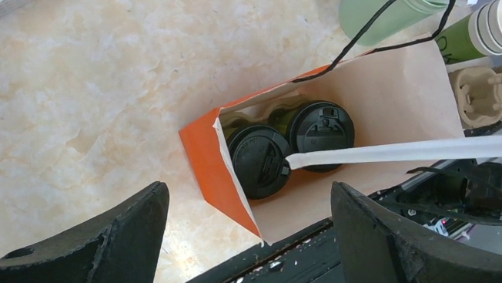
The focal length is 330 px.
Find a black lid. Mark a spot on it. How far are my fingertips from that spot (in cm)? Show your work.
Where the fingertips would meet: at (248, 188), depth: about 14.9 cm
Black lid: at (258, 145), depth: about 37.8 cm
Forward = object depth - fingertip depth = 37.8 - 14.9 = 22.9 cm
Right of the fingertips: about 1.1 cm
Down from the fingertips: about -1.9 cm
Straight-line distance = sqrt(forward^2 + right^2 + down^2) = sqrt(22.9^2 + 1.1^2 + (-1.9)^2) = 23.0 cm
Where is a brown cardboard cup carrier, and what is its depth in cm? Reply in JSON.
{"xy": [389, 86], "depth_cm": 36.1}
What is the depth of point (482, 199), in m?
0.499
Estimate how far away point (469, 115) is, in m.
0.606
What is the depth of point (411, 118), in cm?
34.8
